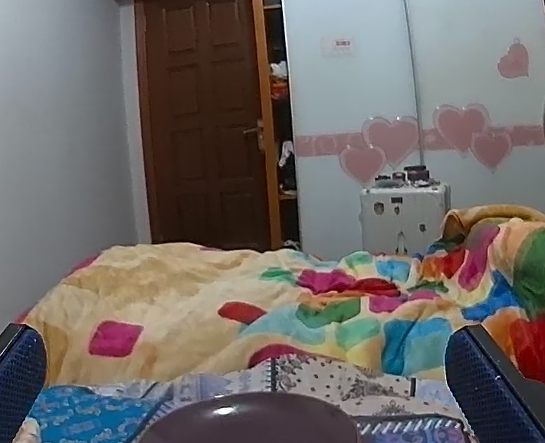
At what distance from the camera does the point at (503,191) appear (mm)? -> Roughly 2117 mm.
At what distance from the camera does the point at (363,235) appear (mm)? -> Roughly 1945 mm.
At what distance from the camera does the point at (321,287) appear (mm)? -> Roughly 1116 mm.
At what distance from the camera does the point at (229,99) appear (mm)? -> Roughly 2856 mm.
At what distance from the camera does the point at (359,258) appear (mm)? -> Roughly 1289 mm.
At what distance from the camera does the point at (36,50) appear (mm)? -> Roughly 1941 mm.
